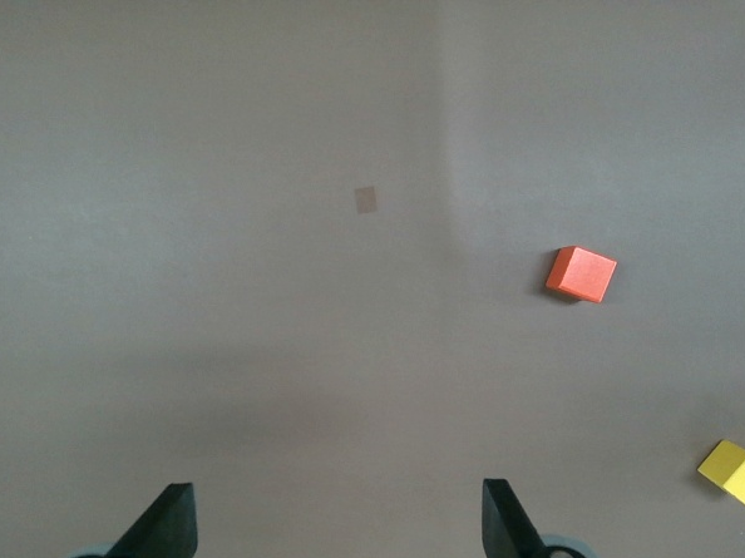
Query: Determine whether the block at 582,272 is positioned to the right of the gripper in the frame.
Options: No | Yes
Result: Yes
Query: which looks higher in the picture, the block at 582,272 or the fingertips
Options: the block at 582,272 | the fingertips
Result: the block at 582,272
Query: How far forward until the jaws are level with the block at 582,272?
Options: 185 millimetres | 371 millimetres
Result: 371 millimetres
